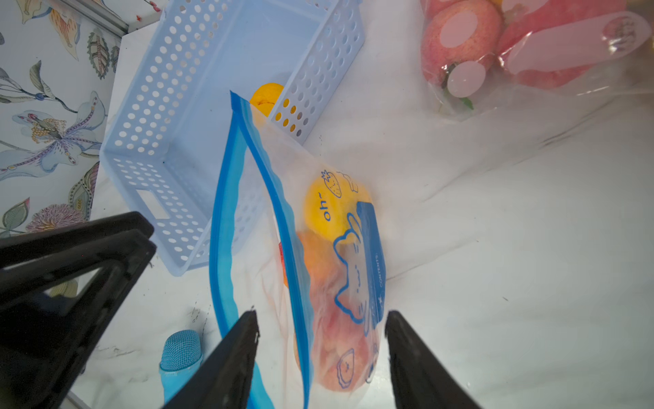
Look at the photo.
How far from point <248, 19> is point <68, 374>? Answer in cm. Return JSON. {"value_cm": 41.5}
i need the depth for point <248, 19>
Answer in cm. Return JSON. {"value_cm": 35.4}
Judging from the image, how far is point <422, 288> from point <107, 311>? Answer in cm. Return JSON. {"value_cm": 22.8}
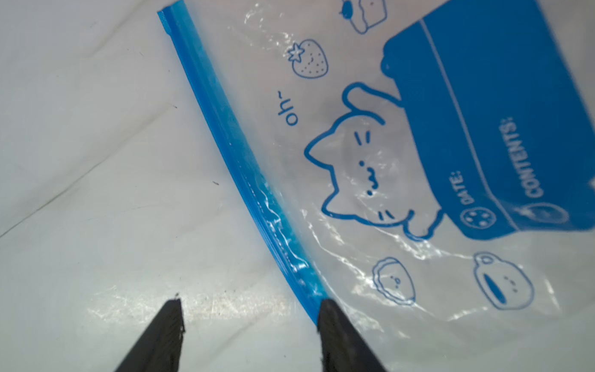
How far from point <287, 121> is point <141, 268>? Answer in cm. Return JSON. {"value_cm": 11.9}
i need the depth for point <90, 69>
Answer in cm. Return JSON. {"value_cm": 14.1}
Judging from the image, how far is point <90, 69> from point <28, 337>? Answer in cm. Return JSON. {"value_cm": 15.8}
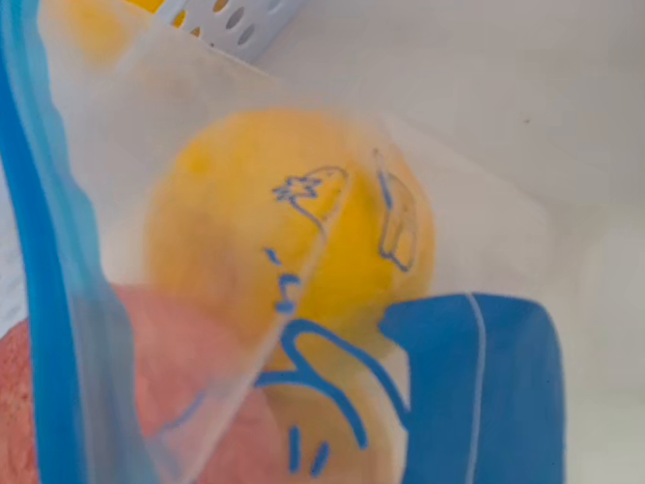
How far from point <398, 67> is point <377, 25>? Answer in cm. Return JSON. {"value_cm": 1.6}
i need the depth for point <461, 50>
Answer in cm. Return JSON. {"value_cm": 23.7}
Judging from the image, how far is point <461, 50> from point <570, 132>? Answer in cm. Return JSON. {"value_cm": 3.9}
